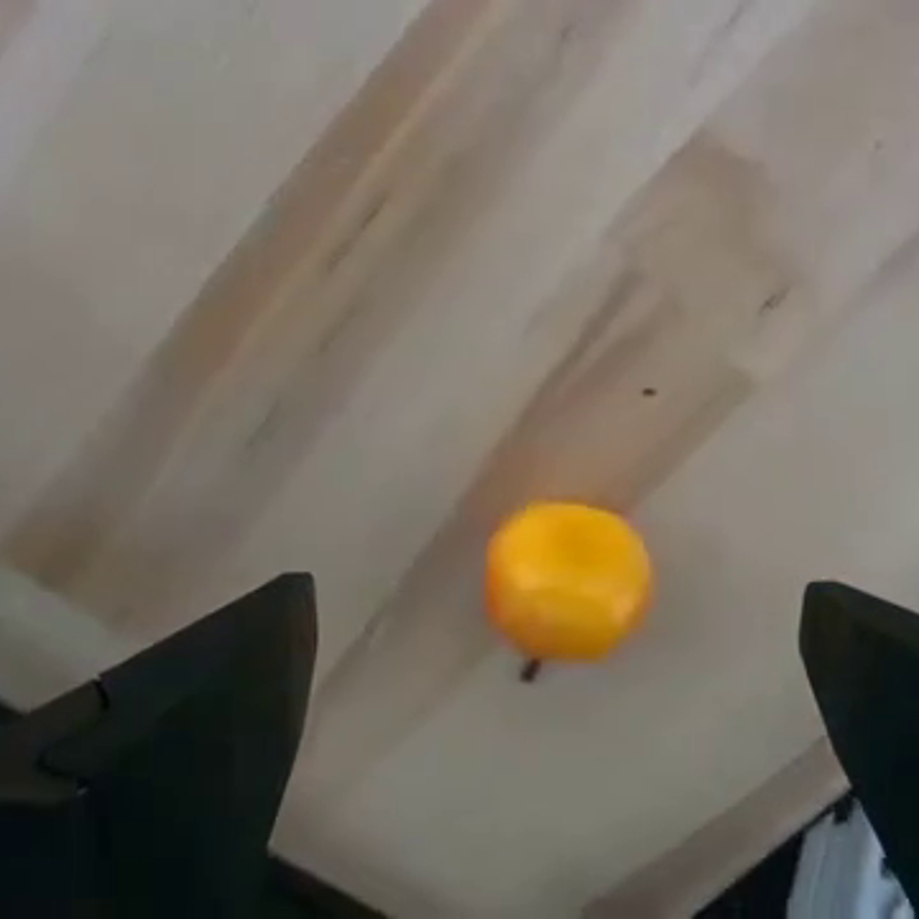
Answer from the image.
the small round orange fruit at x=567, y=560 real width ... 1.2 in
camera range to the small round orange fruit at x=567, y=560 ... 5.8 in
